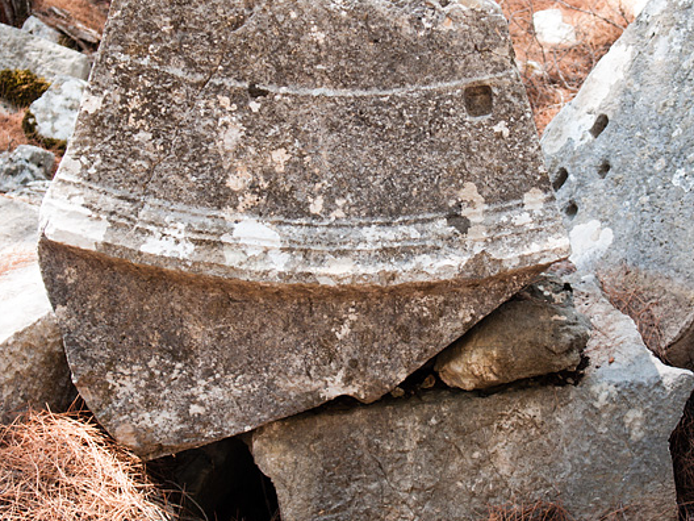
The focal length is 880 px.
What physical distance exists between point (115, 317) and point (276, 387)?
1.48 feet

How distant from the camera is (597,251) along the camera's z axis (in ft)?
10.2

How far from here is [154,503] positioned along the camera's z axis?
7.92 feet

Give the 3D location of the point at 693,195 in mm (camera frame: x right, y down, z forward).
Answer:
(1150, -217, 2844)

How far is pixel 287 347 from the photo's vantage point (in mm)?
2295

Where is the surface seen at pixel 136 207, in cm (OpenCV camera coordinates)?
(-51, -13, 220)

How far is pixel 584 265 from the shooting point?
3.12 meters

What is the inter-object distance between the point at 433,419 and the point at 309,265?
1.95 feet

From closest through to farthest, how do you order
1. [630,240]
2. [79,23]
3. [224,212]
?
1. [224,212]
2. [630,240]
3. [79,23]

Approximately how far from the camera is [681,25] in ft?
10.3

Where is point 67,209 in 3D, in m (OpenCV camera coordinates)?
(-0.68, -0.12, 2.20)

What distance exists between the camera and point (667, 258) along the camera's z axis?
285 cm

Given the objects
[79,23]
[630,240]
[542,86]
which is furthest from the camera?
[79,23]

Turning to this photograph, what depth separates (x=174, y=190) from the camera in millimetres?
2194

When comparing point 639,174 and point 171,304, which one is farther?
point 639,174

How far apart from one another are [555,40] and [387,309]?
3.52 metres

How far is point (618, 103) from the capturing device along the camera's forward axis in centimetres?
325

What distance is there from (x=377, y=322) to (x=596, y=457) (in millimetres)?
748

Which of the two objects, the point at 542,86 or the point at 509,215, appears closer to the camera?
the point at 509,215

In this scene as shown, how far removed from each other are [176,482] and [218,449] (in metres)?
0.20

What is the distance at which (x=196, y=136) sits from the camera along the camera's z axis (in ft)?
7.22

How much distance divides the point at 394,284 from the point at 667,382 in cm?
86
